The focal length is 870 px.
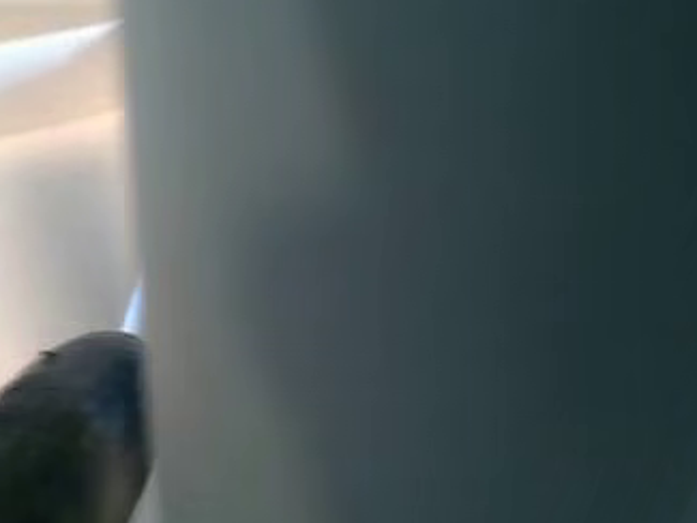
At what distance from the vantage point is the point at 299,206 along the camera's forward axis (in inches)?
2.24

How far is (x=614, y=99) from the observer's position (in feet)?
0.153

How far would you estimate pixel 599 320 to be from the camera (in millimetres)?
51

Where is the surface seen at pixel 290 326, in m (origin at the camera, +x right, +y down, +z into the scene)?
(-0.004, 0.005, 0.061)

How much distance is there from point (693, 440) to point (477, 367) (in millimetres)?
14

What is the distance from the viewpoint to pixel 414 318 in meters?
0.054

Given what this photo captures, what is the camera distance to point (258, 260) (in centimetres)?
6.1

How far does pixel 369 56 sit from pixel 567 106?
0.011 meters

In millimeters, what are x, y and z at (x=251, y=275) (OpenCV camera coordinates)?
(-7, 1, 63)

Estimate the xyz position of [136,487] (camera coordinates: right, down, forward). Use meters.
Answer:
(-0.016, 0.017, 0.065)

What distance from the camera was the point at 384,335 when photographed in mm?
55

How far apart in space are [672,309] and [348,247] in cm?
1.9

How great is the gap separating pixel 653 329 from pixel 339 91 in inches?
0.88

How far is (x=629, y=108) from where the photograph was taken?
0.047 metres

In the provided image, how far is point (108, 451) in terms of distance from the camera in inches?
2.47

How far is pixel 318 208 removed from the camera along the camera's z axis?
5.6 cm

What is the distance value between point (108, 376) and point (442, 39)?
38 mm

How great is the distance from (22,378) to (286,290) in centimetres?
3.3
